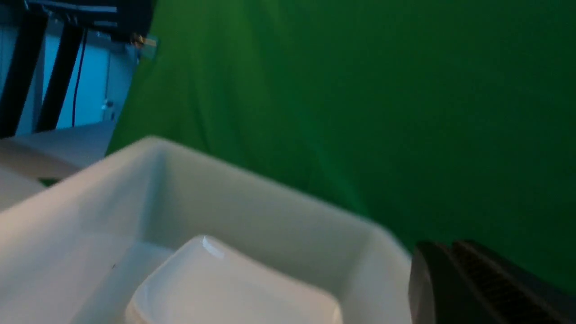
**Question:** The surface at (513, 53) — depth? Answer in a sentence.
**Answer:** It's 60.8 centimetres away.

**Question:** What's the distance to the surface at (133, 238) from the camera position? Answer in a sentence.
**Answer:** Its depth is about 56.2 centimetres.

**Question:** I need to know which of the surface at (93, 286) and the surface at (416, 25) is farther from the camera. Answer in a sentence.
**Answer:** That would be the surface at (416, 25).

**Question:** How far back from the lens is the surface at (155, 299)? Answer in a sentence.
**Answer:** Its depth is about 40.8 centimetres.

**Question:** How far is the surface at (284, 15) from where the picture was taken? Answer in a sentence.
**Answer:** I'd say 61.7 centimetres.

